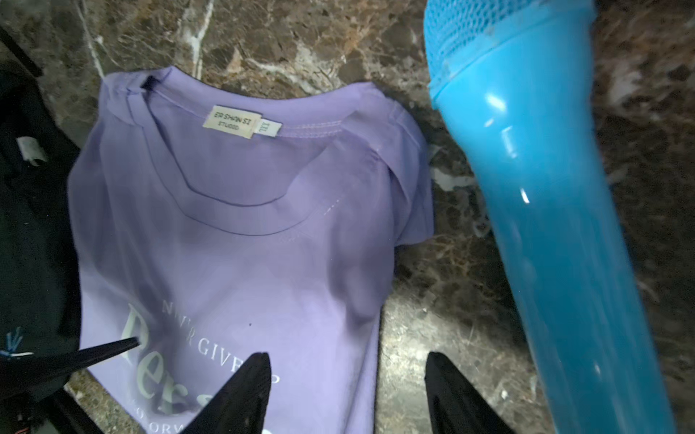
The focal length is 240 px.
Q1. how far do the fingers have to go forward to get to the blue microphone
(A) 7.1 cm (B) 4.0 cm (C) 12.7 cm (D) 2.2 cm
A1. D

Q2. What is the separation between the fingertips and the lilac shirt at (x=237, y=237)?
(A) 10.1 cm (B) 14.2 cm
A2. A

Q3. how much to nudge the hand left or right for the blue microphone
(A) 4.9 cm left (B) 4.9 cm right
A3. B

